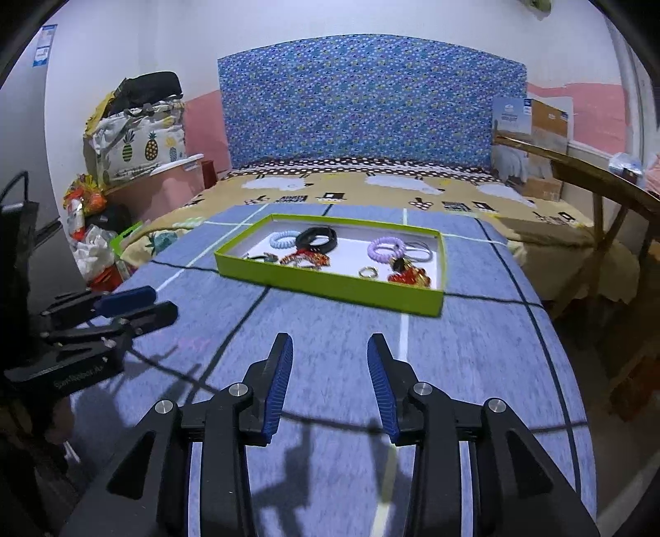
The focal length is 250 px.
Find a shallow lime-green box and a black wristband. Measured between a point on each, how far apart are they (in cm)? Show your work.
Shallow lime-green box: at (399, 297), depth ~ 24.0 cm
Black wristband: at (303, 241), depth ~ 36.9 cm
Difference across the image ~ 12.8 cm
Depth difference = 36.9 - 24.0 = 12.9 cm
Distance = sqrt(difference across the image**2 + depth difference**2) = sqrt(12.8**2 + 12.9**2) = 18.2 cm
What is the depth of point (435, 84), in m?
1.044
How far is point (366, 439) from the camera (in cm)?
14.3
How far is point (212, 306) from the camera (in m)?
0.267
